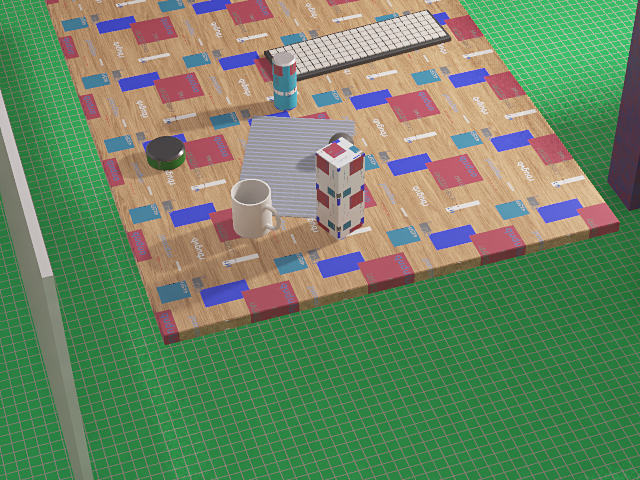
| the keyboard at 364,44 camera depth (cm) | 340 |
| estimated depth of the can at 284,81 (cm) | 318 |
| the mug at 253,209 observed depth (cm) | 288 |
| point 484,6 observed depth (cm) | 520 |
